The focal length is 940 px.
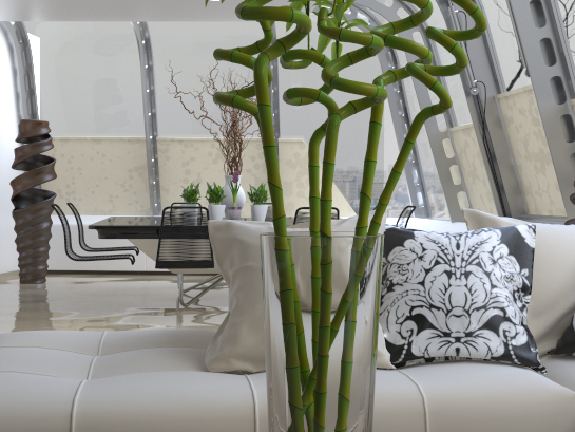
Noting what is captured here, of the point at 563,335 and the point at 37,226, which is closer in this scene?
the point at 563,335

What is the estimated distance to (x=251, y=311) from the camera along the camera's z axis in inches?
113

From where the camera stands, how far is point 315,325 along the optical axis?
4.70 feet

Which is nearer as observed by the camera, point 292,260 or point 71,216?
point 292,260

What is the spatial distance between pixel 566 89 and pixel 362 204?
5728mm

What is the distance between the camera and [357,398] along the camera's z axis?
1460 millimetres

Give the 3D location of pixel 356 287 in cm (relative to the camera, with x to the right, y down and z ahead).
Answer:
(11, 11, 144)

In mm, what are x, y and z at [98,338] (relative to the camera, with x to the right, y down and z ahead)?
(-680, 443, 3491)

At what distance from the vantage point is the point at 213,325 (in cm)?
728

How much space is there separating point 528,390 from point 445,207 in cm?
841

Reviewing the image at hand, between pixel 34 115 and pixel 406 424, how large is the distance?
10.4 m

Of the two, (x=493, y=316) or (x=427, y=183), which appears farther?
(x=427, y=183)

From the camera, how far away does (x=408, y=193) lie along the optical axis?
11648mm

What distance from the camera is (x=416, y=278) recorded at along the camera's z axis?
9.67ft

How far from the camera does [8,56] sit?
11612mm

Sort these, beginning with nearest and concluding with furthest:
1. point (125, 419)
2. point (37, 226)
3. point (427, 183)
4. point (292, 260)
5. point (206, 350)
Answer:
point (292, 260) < point (125, 419) < point (206, 350) < point (37, 226) < point (427, 183)

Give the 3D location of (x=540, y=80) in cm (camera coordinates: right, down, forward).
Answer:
(189, -101, 682)

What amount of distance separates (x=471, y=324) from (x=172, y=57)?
9.39 meters

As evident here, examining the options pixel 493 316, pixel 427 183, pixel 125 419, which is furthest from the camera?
pixel 427 183

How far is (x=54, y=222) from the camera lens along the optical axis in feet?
39.4

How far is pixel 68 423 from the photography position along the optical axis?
2.41 metres

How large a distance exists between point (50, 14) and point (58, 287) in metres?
2.90

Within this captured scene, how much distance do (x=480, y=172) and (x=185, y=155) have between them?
424 cm
